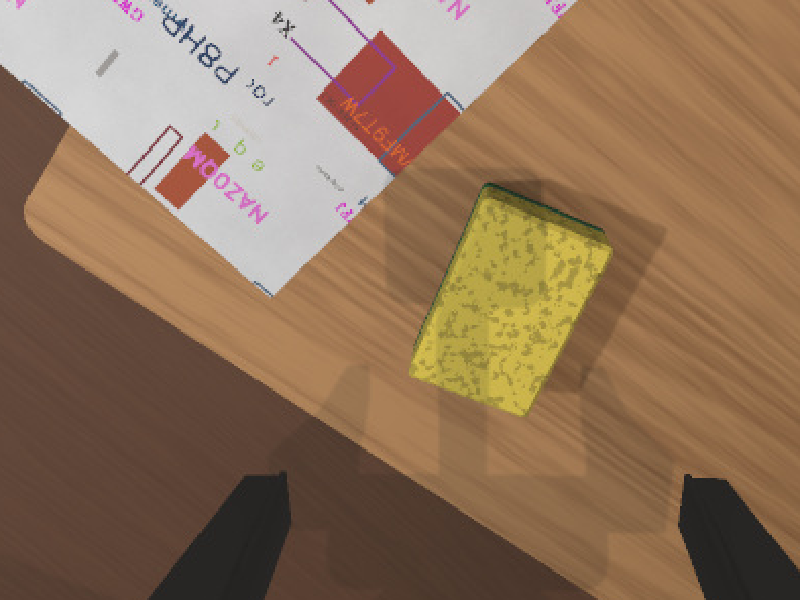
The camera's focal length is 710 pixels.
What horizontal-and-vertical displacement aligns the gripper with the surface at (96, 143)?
Left 16.3 cm and up 3.7 cm
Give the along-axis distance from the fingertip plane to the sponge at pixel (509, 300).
15.3 cm
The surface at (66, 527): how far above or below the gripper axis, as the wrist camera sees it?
Down 16.8 cm
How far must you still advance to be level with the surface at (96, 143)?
18.1 cm
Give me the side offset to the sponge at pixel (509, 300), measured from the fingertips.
Right 1.1 cm
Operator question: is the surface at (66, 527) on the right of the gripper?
No
